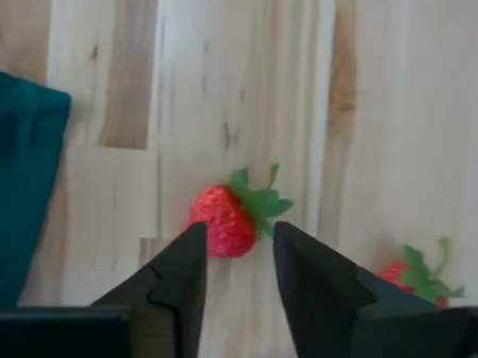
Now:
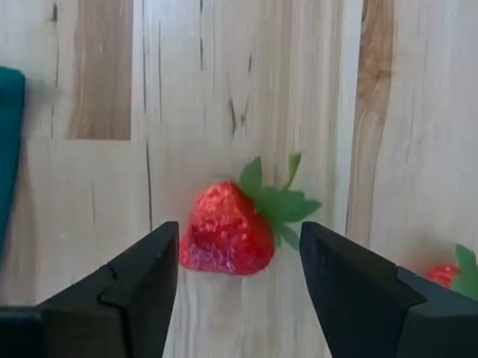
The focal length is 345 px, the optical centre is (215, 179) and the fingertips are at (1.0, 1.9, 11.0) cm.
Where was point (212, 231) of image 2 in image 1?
[208, 219]
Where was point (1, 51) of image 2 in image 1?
[54, 78]
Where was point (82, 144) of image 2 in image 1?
[109, 151]
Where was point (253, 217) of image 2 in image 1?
[240, 211]
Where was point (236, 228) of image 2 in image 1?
[227, 217]
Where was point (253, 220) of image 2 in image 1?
[240, 213]
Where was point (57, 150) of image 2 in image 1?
[89, 155]
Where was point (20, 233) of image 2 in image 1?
[55, 219]
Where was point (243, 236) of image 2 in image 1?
[231, 223]
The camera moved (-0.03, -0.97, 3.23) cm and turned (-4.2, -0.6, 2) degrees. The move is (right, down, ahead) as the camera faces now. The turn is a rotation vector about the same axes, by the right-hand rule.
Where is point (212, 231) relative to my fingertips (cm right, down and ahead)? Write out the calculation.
Match in image 1: (208, 219)
Lens distortion: small
Corrected for the turn = (208, 219) rotated by (4.2, 0.6, -2) degrees = (213, 194)
Shift in y = 194 − 231 = -37 px
Pixels from centre = 194 − 179 = 15 px
Depth = (focal length × move down − pixels from centre × move ahead) / shift = (345 × (-0.97) − 15 × 3.23) / (-37) = (-334.65 − 48.45) / (-37) = -383.1 / (-37) = 10.4 cm
Right of the camera = (x − centre x) × depth / focal length = (212 − 215) × 10.4 / 345 = -0.1 cm
Down from the camera = (y − centre y) × depth / focal length = (231 − 179) × 10.4 / 345 = 1.6 cm
From the fingertips = (right, down, depth) − fingertips = (-0.1, 1.6, 10.4) − (1.0, 1.9, 11.0) = (-1.1, -0.3, -0.6) cm
If I closed now, would that point be between the fingertips? yes
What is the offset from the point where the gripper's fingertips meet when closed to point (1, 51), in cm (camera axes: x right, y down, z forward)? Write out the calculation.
Match in image 1: (54, 78)
Lens distortion: small
Corrected for the turn = (54, 78) rotated by (4.2, 0.6, -2) degrees = (51, 56)
Shift in x = 51 − 1 = 50 px
Pixels from centre = 51 − 215 = -164 px
Depth = (focal length × move right − pixels from centre × move ahead) / shift = (345 × (-0.03) − (-164) × 3.23) / 50 = (-10.35 − (-529.72)) / 50 = 519.37 / 50 = 10.4 cm
Right of the camera ≈ -6.6 cm
Down from the camera ≈ -3.9 cm
From the fingertips = (right, down, depth) − fingertips = (-6.6, -3.9, 10.4) − (1.0, 1.9, 11.0) = (-7.6, -5.8, -0.6) cm
If I closed now, would that point be between the fingertips? no
